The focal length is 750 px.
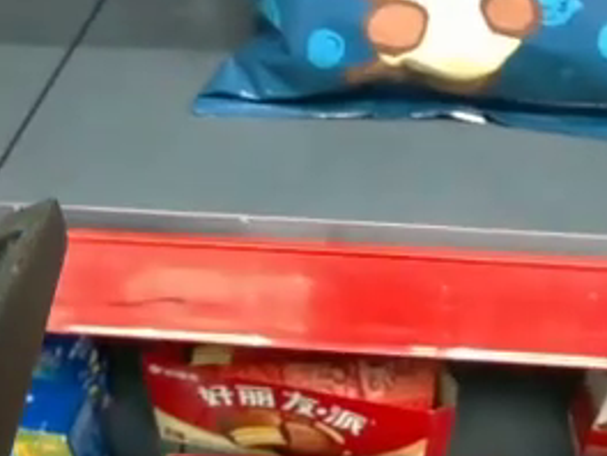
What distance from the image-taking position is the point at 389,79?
302mm

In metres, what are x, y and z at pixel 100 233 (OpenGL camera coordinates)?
(-0.074, -0.002, -0.277)

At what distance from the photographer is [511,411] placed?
666mm

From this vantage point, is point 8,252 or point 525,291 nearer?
point 8,252

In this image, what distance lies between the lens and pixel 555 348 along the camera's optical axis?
27.5 centimetres

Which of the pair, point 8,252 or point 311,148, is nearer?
point 8,252

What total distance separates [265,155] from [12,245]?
0.661 feet

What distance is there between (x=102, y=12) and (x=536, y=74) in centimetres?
22.7

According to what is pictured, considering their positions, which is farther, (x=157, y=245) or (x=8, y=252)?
(x=157, y=245)

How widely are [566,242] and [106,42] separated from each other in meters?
0.238

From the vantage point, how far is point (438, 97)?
31.8 cm

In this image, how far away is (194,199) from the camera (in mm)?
285

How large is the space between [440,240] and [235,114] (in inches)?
4.27

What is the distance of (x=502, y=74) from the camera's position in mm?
297

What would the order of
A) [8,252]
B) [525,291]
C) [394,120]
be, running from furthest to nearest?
1. [394,120]
2. [525,291]
3. [8,252]

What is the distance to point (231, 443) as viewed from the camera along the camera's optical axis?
634 mm

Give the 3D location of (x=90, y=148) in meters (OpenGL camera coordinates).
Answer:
(-0.087, 0.032, -0.310)

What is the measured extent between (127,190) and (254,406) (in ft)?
1.149

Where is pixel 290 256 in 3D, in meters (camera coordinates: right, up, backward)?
(-0.004, -0.010, -0.271)

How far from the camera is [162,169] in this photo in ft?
0.981

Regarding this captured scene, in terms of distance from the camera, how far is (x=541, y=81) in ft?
0.980

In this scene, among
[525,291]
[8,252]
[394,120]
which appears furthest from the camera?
[394,120]

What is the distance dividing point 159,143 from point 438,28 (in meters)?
0.119
